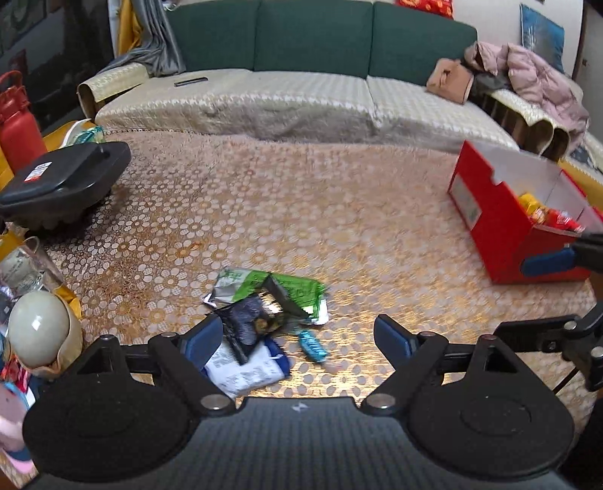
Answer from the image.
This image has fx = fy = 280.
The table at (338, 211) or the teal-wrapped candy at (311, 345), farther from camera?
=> It would be the table.
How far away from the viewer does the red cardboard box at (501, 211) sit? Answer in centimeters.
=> Roughly 29.8 cm from the viewpoint.
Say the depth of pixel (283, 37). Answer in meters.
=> I'd estimate 1.238 m.
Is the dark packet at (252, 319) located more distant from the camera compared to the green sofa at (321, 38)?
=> No
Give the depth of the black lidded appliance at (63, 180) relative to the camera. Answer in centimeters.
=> I'd say 28.2 cm.
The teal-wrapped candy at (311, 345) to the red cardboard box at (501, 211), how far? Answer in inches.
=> Best guess: 11.5 in.
